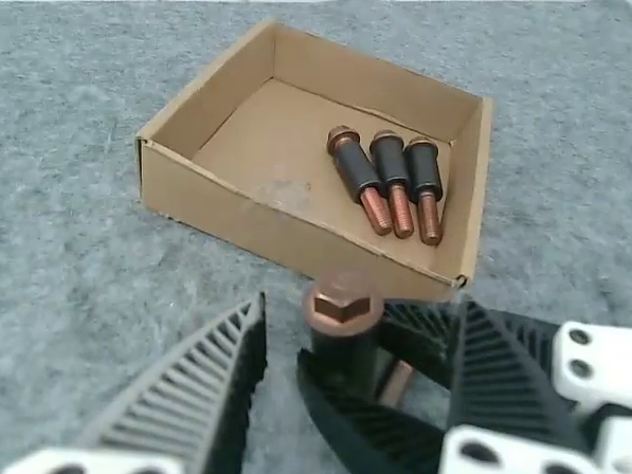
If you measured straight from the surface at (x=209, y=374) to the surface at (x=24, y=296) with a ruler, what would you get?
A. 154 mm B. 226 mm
A. 154 mm
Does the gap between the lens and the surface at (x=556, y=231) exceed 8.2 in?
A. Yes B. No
A. Yes
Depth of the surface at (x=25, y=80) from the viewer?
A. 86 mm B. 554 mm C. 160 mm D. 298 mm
D. 298 mm
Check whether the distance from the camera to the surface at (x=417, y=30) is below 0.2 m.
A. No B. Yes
A. No
